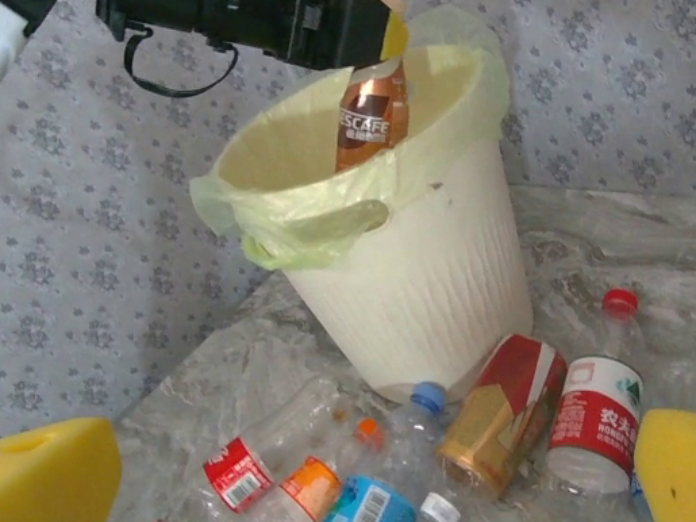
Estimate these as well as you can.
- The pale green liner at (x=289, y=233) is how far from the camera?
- 40.5 cm
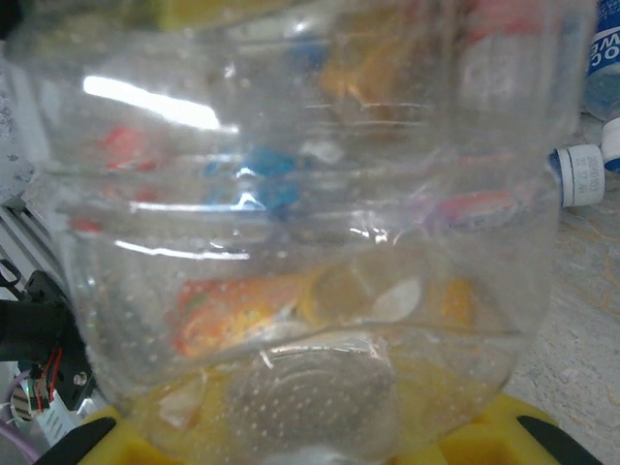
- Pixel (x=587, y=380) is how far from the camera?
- 19.8 cm
